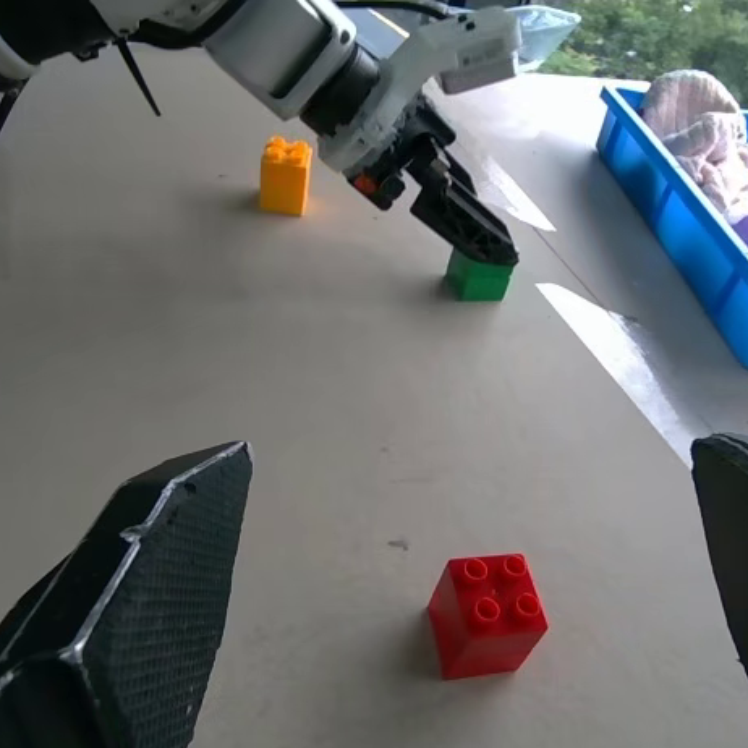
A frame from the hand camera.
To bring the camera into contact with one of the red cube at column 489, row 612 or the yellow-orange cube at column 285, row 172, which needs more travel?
the yellow-orange cube
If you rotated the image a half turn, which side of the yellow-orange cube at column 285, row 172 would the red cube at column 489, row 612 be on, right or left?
left
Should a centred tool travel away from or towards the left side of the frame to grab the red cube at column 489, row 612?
away from
